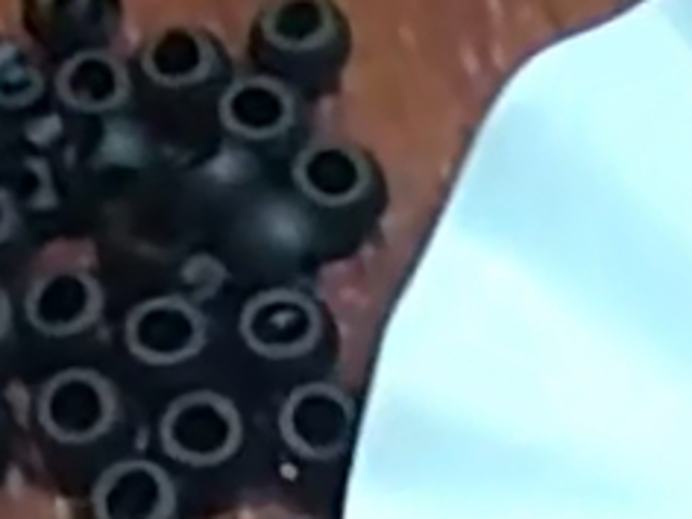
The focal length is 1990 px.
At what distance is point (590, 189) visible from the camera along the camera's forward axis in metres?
0.28

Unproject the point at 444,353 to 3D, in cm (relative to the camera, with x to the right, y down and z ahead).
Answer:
(1.3, 1.2, 26.3)

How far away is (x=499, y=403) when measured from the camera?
0.26 meters

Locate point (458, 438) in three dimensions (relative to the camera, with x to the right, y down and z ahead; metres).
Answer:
(0.015, 0.023, 0.260)

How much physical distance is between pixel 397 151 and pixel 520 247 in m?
0.04

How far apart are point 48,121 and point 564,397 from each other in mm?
91

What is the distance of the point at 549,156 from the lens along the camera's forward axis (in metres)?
0.28

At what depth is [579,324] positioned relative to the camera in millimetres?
271

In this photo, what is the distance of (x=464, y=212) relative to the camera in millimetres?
271

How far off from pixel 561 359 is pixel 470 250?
0.02 metres

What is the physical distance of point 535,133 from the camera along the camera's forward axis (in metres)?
0.28

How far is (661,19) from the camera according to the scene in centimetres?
28.4

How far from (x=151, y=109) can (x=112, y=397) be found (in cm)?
4.7

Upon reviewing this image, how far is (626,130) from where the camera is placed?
280mm

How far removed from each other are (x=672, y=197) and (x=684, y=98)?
15mm

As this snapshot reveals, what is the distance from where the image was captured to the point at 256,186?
0.29 metres

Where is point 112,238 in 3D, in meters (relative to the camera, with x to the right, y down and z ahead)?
(-0.034, -0.003, 0.288)
